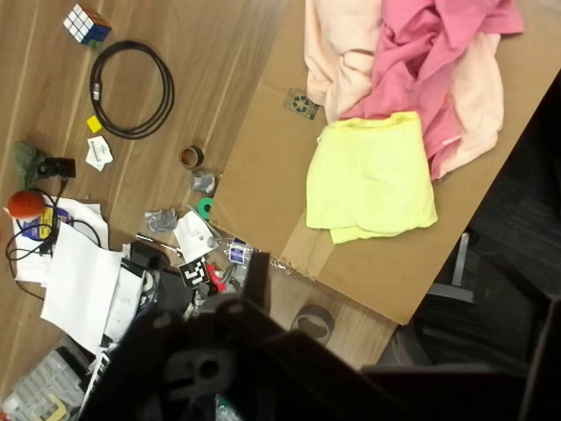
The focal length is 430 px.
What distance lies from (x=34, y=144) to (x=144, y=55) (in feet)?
1.285

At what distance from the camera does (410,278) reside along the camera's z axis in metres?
0.621

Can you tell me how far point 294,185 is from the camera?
2.123ft

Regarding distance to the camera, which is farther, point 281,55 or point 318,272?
point 318,272

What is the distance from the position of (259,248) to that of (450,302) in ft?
2.095

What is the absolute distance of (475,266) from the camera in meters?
1.538

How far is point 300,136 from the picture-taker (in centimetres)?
63.0

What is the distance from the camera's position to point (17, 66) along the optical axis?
108.2cm

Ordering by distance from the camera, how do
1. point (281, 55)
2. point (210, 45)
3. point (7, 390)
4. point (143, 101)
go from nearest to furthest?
point (281, 55)
point (210, 45)
point (143, 101)
point (7, 390)

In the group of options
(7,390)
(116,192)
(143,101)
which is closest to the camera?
(143,101)

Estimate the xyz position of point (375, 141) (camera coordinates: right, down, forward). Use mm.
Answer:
(119, -86, 530)

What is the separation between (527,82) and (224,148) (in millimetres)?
613

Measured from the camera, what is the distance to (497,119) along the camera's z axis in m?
0.527

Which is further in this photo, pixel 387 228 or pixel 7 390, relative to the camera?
pixel 7 390

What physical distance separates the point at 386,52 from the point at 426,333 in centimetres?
67.1

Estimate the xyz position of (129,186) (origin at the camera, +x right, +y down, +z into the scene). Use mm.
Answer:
(-365, -59, 1051)

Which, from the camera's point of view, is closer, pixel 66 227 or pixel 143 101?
pixel 143 101

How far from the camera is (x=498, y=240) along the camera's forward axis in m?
1.499

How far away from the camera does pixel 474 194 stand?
574 mm

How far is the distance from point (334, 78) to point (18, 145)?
882 millimetres

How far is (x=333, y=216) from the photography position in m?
0.611

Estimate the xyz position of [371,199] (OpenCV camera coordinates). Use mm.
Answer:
(123, -15, 572)

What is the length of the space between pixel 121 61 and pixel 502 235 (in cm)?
132.4
